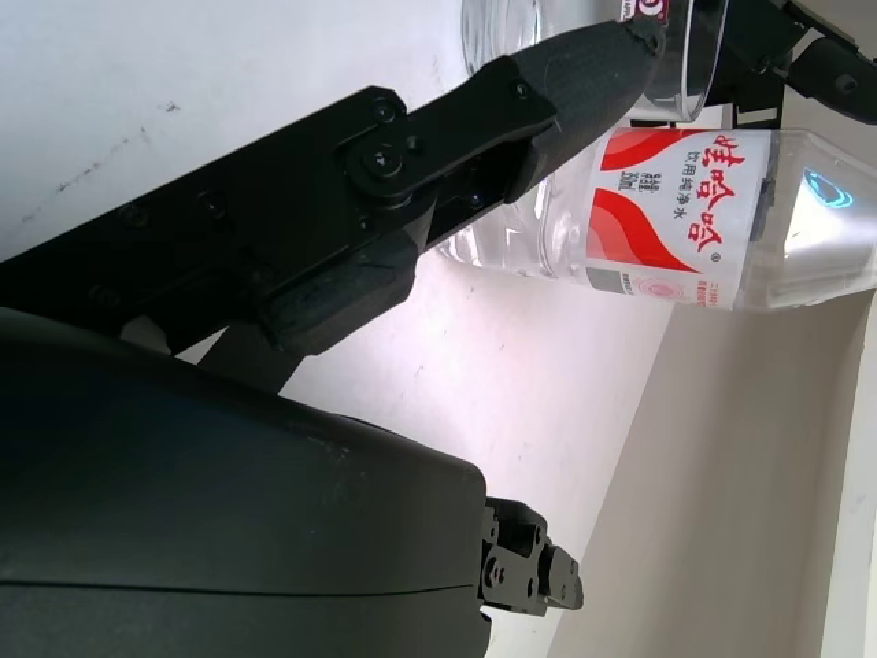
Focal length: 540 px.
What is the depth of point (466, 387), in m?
0.279
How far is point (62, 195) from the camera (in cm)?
9.7
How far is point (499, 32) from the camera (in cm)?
20.6
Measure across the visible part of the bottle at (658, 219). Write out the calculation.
Real span: about 5.1 cm
Edges: (658, 297), (660, 129)
Apparent span = sqrt((660 - 658)^2 + (297 - 129)^2) = 168 px
